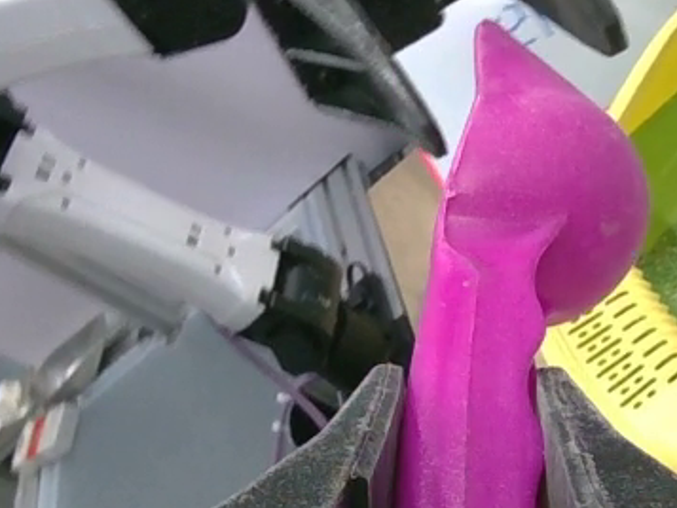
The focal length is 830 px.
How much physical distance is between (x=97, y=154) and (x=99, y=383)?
0.327 meters

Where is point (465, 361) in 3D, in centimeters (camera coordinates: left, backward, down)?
(-2.1, -13.1, 1.7)

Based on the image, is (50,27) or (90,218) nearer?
(50,27)

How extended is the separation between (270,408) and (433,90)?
34.1 cm

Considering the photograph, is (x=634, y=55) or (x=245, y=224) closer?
(x=634, y=55)

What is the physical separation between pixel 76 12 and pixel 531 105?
30.4 centimetres

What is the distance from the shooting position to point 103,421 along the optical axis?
103.6 centimetres

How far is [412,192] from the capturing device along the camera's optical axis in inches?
33.21

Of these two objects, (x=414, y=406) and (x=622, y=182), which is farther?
(x=622, y=182)

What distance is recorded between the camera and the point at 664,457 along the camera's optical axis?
39.2cm

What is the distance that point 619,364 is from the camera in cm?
44.9

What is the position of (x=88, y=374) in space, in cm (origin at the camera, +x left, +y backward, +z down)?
(31.1, -110.6, 15.4)

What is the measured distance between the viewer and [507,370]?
0.130 meters

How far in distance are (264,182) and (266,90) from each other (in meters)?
0.118

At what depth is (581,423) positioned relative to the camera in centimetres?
10.6

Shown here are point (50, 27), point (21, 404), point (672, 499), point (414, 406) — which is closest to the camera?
point (672, 499)

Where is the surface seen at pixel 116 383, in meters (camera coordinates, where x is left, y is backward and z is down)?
(0.267, -1.066, 0.161)

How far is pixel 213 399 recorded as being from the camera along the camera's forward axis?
89.6 cm

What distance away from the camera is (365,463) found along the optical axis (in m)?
0.096

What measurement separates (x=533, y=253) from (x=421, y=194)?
2.219ft

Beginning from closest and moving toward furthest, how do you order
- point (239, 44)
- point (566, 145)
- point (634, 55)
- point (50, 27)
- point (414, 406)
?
point (414, 406), point (566, 145), point (50, 27), point (634, 55), point (239, 44)

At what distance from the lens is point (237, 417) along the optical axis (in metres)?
0.845

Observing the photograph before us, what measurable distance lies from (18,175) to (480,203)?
459 mm
